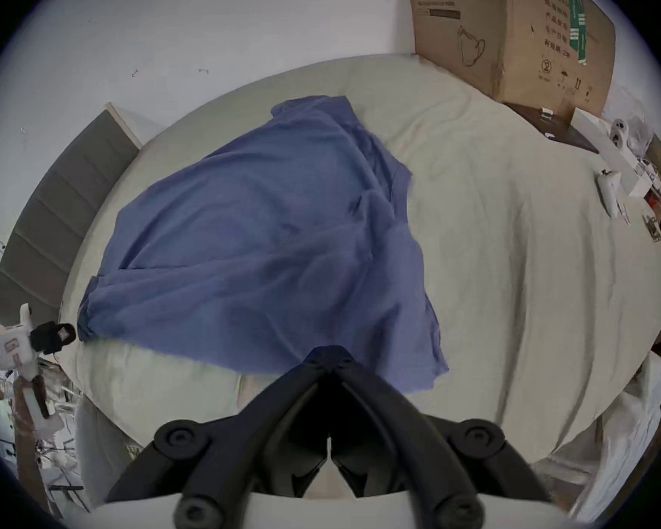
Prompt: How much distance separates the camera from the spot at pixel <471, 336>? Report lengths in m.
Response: 0.143 m

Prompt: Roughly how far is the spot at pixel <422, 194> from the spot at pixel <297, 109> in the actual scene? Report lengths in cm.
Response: 24.0 cm

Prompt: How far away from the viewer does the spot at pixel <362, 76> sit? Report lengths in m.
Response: 0.437 m

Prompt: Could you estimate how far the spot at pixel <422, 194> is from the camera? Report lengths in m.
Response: 0.214 m

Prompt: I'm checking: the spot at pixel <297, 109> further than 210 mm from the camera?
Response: Yes

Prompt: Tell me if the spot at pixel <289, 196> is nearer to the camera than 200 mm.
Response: No

